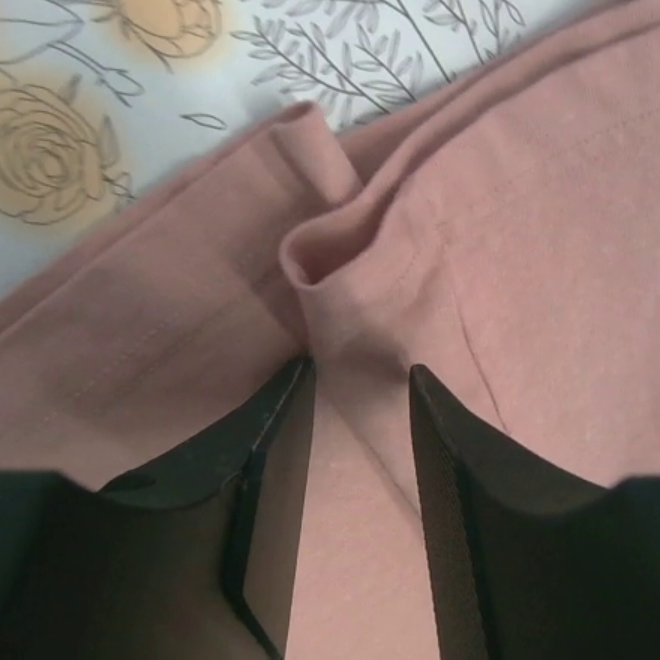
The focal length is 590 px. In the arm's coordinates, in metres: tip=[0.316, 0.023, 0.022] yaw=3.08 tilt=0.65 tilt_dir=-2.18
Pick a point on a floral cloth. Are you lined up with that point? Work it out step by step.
Floral cloth: pixel (65, 71)
Spot straight below the gripper: (350, 370)
Offset right in the picture ≈ -0.058 m
Offset up in the picture ≈ 0.072 m
Picture right, in the arm's axes = (cos(yaw), sin(yaw)) = (cos(3.08), sin(3.08)) = (-0.998, 0.062)
Picture up, in the arm's axes = (-sin(yaw), cos(yaw)) = (-0.062, -0.998)
Move = offset right · picture right + offset up · picture up = -0.058 · (-0.998, 0.062) + 0.072 · (-0.062, -0.998) = (0.053, -0.075) m
New position = tip + move = (0.316, 0.023) + (0.053, -0.075) = (0.369, -0.052) m
Length of the move = √(0.053² + (-0.075)²) = 0.092 m
Lined up (within 0.02 m)? 0.092 ≥ 0.02, so no
